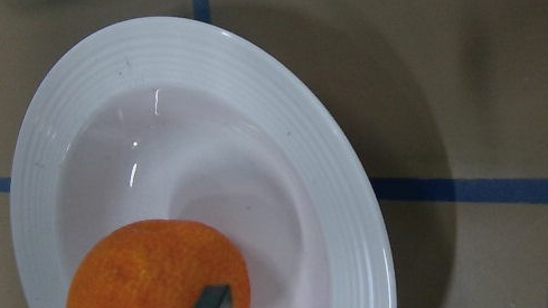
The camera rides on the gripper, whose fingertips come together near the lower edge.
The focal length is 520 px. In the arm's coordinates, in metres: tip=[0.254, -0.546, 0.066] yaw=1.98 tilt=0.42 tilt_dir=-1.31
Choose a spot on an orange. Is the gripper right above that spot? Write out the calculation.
Orange: pixel (139, 282)
Going straight down, the gripper lands at: (440, 237)
Error right in the image ≈ -0.106 m
Error up in the image ≈ -0.011 m
Image right, in the arm's axes = (cos(yaw), sin(yaw)) = (cos(1.98), sin(1.98)) = (-0.398, 0.917)
Image up, in the arm's axes = (-sin(yaw), cos(yaw)) = (-0.917, -0.398)
Move = error right * image right + error up * image up = -0.106 * (-0.398, 0.917) + (-0.011) * (-0.917, -0.398) = (0.052, -0.093) m
New position = tip + move = (0.254, -0.546) + (0.052, -0.093) = (0.306, -0.639) m
Length of the move = sqrt(0.052^2 + (-0.093)^2) = 0.107 m
Lined up (within 0.02 m)? 0.107 >= 0.02, so no
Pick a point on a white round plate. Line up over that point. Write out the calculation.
White round plate: pixel (163, 118)
Going straight down, the gripper lands at: (440, 237)
Error right in the image ≈ -0.128 m
Error up in the image ≈ 0.051 m
Image right, in the arm's axes = (cos(yaw), sin(yaw)) = (cos(1.98), sin(1.98)) = (-0.398, 0.917)
Image up, in the arm's axes = (-sin(yaw), cos(yaw)) = (-0.917, -0.398)
Move = error right * image right + error up * image up = -0.128 * (-0.398, 0.917) + 0.051 * (-0.917, -0.398) = (0.004, -0.138) m
New position = tip + move = (0.254, -0.546) + (0.004, -0.138) = (0.258, -0.684) m
Length of the move = sqrt(0.004^2 + (-0.138)^2) = 0.138 m
Lined up before the move (within 0.02 m)? 0.138 >= 0.02, so no
